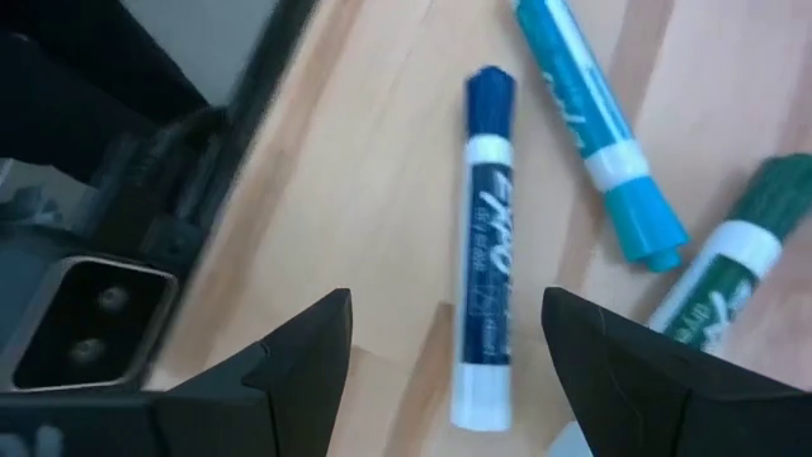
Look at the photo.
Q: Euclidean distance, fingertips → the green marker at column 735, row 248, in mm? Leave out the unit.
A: 85
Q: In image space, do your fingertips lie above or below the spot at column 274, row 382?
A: above
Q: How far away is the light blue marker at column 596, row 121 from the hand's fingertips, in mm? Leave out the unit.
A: 78
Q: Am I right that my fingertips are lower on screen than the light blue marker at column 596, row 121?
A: yes
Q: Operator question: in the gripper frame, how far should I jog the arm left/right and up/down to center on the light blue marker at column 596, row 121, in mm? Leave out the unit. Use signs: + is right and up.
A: (+51, +42)
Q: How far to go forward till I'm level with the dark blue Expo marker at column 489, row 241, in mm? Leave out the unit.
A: 25
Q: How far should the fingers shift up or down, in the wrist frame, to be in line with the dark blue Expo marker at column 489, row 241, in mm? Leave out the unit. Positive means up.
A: +7
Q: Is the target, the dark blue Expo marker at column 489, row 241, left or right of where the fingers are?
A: right
